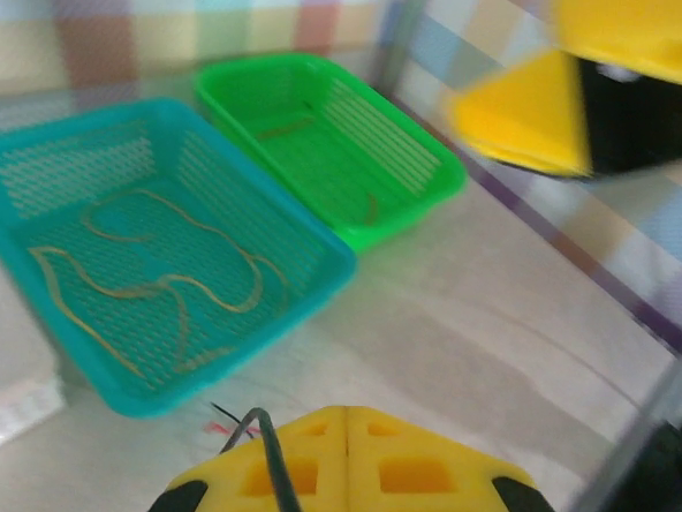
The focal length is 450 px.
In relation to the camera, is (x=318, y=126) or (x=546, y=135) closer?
(x=546, y=135)

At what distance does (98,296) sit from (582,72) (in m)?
0.476

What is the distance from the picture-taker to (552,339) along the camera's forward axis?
1.985ft

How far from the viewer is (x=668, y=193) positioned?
25.79 inches

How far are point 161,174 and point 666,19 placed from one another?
0.604 metres

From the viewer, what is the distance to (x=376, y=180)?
0.729 metres

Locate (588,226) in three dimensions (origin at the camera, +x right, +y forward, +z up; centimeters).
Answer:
(41.9, 76.1, 5.0)

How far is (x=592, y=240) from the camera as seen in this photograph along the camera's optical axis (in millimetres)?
761

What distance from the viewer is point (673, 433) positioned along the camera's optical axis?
541mm

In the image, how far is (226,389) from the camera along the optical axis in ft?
1.483

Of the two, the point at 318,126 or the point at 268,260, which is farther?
the point at 318,126

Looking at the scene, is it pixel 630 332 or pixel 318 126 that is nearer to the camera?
pixel 630 332

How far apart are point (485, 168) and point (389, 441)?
0.863 meters

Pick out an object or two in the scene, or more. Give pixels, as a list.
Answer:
- dark cable [275, 472]

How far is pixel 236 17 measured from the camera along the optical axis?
65.8 centimetres

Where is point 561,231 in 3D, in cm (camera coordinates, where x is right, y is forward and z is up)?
(39.2, 79.9, 4.4)

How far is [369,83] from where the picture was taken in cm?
95.3

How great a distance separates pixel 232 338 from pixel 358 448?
43.2 centimetres
